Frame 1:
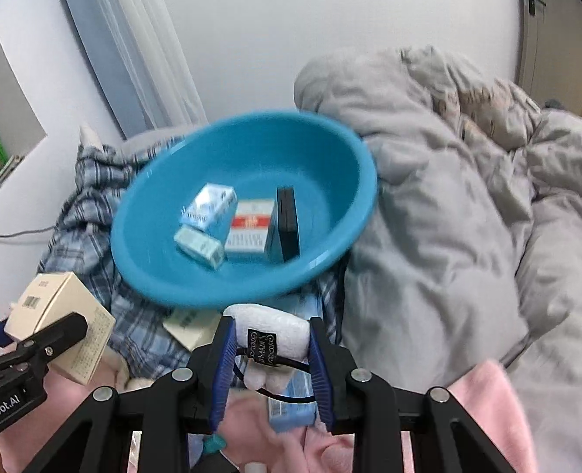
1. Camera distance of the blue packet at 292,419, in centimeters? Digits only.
19.2
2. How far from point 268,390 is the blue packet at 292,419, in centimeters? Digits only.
10.3
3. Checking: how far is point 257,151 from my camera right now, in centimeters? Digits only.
44.5
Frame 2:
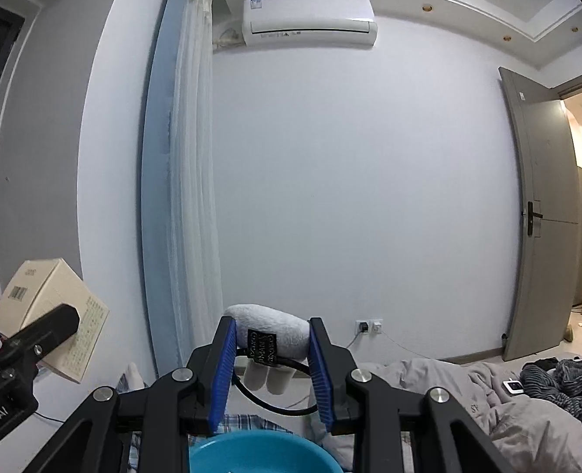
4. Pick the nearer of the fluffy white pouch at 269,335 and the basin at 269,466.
fluffy white pouch
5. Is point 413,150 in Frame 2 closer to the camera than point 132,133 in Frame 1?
no
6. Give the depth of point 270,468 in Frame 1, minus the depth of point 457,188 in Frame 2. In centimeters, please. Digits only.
-121.8
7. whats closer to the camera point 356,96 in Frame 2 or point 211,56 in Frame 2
point 211,56 in Frame 2
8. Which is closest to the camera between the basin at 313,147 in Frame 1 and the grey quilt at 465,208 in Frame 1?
grey quilt
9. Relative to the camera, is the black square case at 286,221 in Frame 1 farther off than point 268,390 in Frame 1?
yes
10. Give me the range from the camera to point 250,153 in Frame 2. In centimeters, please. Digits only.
144.9
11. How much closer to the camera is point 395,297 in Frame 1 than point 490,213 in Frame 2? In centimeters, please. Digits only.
119.3
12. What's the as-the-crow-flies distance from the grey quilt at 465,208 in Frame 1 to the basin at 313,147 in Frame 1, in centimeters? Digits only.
24.8
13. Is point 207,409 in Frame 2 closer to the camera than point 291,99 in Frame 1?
yes
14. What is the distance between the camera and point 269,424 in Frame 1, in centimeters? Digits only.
19.7
